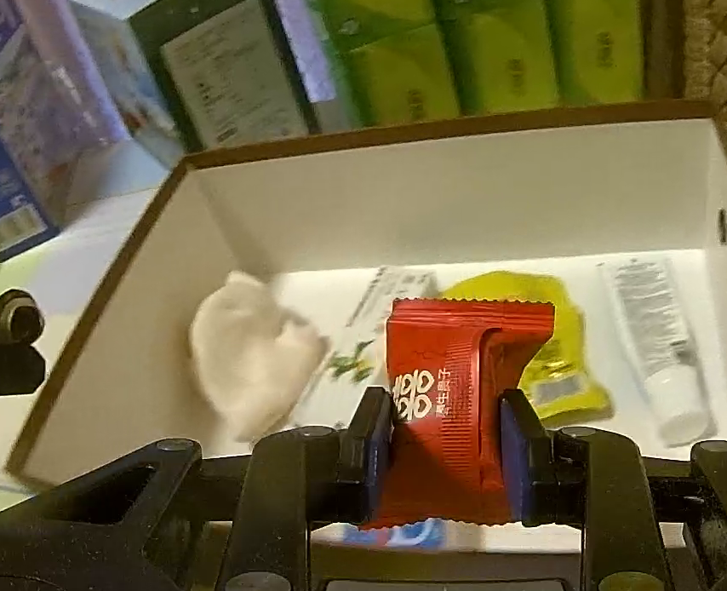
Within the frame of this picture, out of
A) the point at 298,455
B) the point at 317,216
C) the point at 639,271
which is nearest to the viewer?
the point at 298,455

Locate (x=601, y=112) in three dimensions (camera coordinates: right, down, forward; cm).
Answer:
(12.8, -9.9, 31.8)

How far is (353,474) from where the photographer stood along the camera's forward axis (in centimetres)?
9.9

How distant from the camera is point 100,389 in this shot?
0.330 m

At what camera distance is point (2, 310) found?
0.214m

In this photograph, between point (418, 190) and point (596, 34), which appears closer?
point (418, 190)

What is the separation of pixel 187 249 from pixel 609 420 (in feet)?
0.940

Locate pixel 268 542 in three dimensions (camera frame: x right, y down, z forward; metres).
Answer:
(-0.011, 0.028, 0.069)

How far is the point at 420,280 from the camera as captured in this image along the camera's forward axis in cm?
39.7

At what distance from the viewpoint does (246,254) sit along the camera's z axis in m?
0.471

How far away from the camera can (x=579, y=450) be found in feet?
0.305

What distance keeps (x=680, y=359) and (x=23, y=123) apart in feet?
2.114

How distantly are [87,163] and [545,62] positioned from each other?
55.3 centimetres

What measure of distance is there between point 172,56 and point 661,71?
1.423ft

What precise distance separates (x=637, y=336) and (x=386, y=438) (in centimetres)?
26.0

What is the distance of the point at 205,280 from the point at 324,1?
20.8 cm

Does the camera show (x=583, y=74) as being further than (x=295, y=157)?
Yes

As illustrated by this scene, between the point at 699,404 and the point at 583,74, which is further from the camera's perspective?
the point at 583,74

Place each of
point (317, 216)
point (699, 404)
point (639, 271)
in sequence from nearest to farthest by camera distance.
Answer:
1. point (699, 404)
2. point (639, 271)
3. point (317, 216)

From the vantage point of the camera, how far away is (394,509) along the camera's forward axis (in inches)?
4.85

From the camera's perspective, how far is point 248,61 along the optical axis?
1.635 ft

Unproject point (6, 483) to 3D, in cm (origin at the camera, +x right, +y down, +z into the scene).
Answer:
(-27.5, 14.5, 41.5)

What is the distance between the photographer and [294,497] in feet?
0.260
